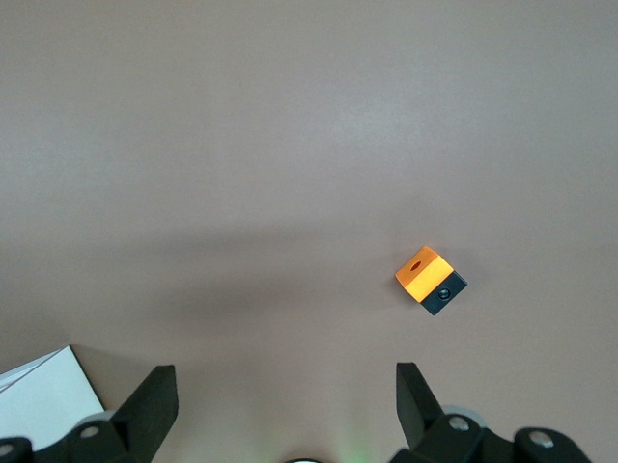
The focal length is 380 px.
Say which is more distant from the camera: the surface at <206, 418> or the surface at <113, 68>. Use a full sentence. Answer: Comparing the surface at <113, 68> and the surface at <206, 418>, the more distant object is the surface at <206, 418>.
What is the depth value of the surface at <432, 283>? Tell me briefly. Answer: The surface at <432, 283> sits 55.2 centimetres from the camera.
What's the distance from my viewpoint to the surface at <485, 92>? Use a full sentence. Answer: The photo places the surface at <485, 92> at a depth of 57.5 centimetres.
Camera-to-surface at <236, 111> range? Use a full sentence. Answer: The z-distance from the camera to the surface at <236, 111> is 58.9 centimetres.
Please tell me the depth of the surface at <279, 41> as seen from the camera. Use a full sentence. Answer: In this image, the depth of the surface at <279, 41> is roughly 56.9 centimetres.
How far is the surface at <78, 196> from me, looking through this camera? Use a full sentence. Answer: From the lens, the surface at <78, 196> is about 61.7 centimetres away.
